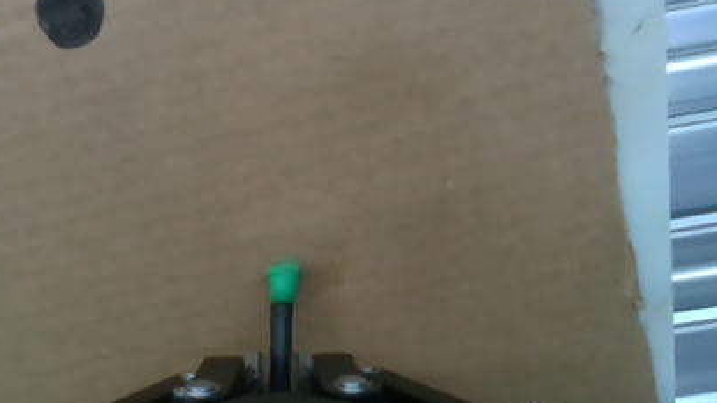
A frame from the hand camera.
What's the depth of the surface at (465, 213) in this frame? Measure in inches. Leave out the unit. 10.8
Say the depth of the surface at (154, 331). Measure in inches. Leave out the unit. 11.3
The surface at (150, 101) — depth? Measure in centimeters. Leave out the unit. 25.1
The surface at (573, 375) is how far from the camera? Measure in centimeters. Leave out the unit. 30.7
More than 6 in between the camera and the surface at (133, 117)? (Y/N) Y
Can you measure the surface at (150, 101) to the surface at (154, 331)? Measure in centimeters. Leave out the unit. 8.7
